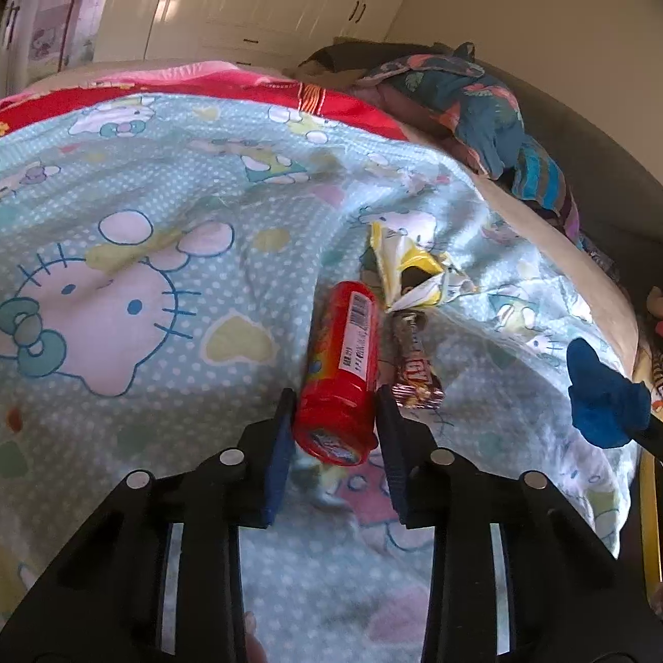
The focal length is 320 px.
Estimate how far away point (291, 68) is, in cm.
117.7
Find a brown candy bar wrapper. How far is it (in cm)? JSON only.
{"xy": [414, 362], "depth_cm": 17.0}
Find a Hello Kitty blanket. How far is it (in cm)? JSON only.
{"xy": [128, 245], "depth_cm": 13.8}
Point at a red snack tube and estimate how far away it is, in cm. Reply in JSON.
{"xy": [340, 372], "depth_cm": 11.7}
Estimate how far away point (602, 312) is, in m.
0.518
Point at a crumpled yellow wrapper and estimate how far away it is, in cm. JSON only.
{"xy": [414, 270], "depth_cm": 22.4}
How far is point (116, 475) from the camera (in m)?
0.083
